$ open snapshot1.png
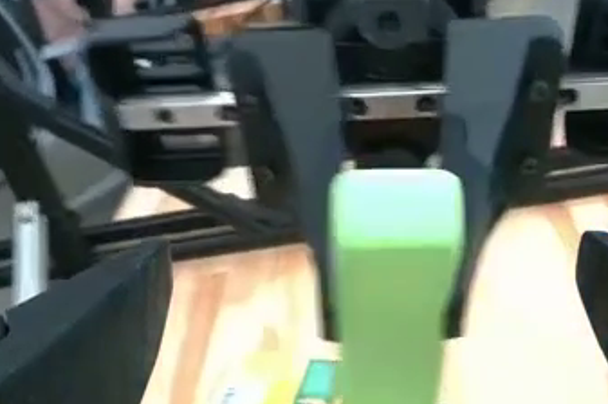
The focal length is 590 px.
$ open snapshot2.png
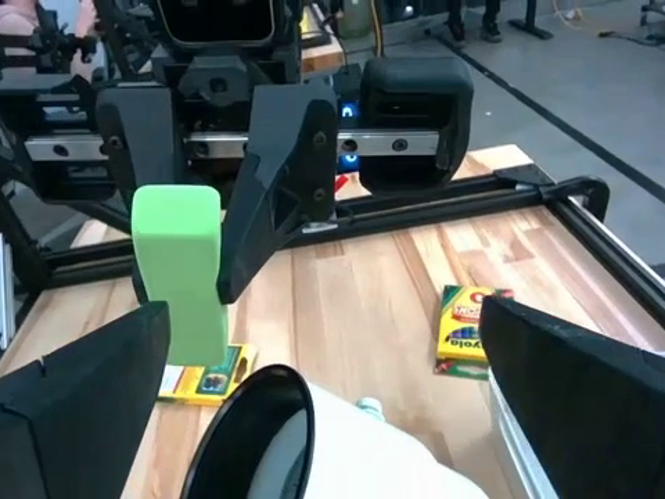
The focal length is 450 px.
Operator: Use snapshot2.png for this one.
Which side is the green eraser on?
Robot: left
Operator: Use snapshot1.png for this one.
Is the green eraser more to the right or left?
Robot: right
